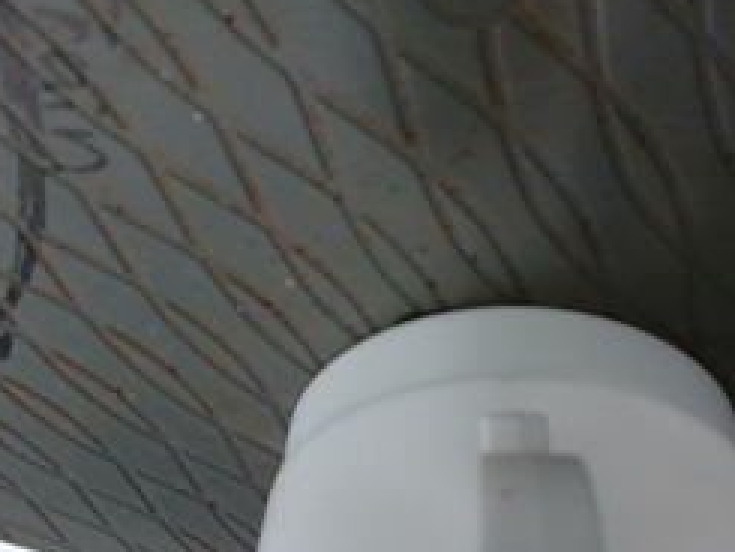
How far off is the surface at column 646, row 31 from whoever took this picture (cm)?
8.5 cm

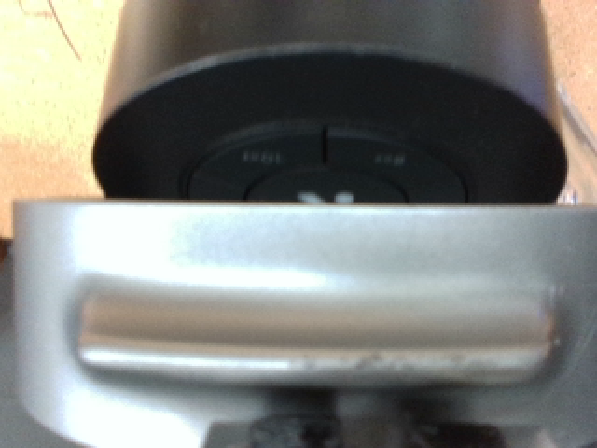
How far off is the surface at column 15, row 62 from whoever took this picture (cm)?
48.0 cm

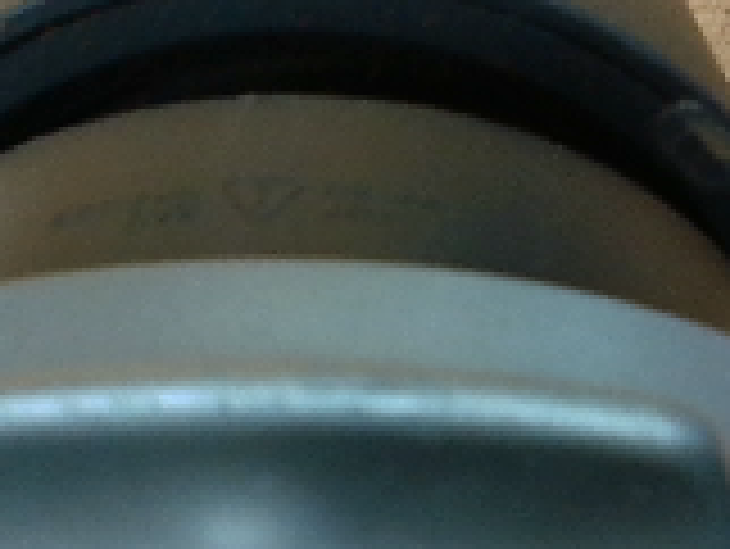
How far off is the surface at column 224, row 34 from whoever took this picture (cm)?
13.2 cm

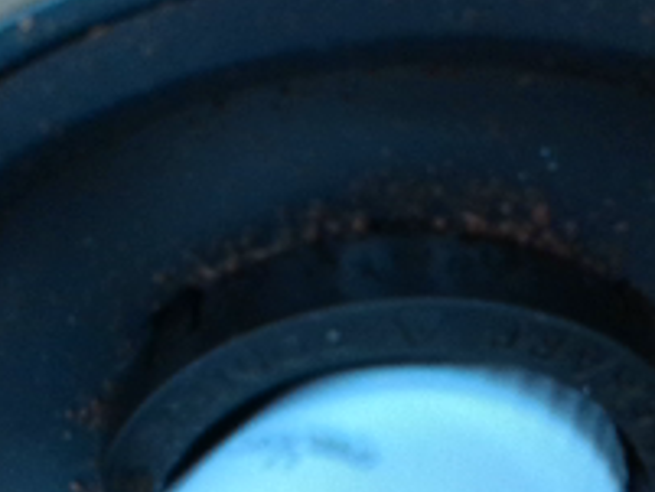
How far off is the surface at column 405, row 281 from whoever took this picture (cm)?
8.1 cm

